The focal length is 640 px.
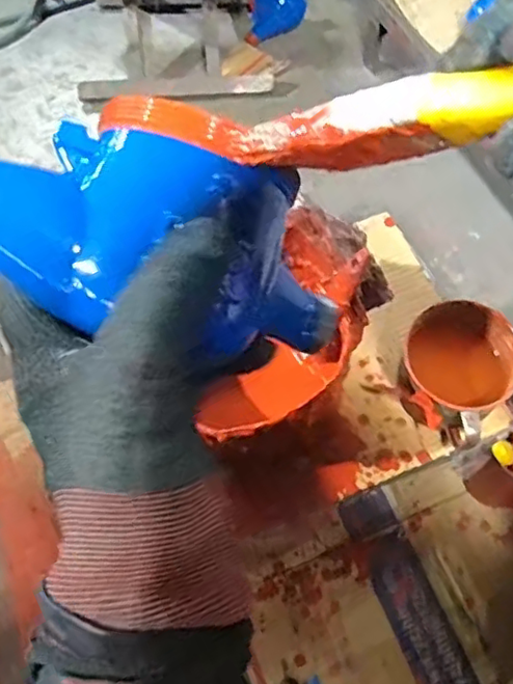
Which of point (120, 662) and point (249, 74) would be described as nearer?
point (120, 662)

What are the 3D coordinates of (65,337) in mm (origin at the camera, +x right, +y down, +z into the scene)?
(-65, -1, 219)

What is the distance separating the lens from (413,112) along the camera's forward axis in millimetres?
170

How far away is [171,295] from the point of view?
0.188 metres

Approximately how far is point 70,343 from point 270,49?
110.9 cm

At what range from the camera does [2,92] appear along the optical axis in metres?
1.154

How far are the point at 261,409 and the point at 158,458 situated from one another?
35.4 cm

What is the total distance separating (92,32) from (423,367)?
3.324 feet

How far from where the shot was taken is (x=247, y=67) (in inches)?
45.15

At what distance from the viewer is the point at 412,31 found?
1002 mm

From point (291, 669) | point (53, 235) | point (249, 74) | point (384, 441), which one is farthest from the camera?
point (249, 74)

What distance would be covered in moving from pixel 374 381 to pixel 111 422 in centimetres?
43.4

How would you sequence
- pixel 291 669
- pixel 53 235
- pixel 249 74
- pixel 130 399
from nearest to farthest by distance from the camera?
pixel 130 399, pixel 53 235, pixel 291 669, pixel 249 74

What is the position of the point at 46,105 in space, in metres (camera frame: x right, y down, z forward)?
(-0.367, -0.414, 1.113)

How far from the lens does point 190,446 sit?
0.197m

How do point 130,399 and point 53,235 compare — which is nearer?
point 130,399

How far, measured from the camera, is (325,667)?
693 mm

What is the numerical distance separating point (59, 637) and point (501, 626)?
2.096ft

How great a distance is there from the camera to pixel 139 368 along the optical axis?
183 mm

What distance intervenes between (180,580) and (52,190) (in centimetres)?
13.2

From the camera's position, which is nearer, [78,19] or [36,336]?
[36,336]

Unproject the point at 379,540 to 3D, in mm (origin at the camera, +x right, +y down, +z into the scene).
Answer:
(144, 231, 751)

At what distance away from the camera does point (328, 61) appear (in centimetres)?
118.3
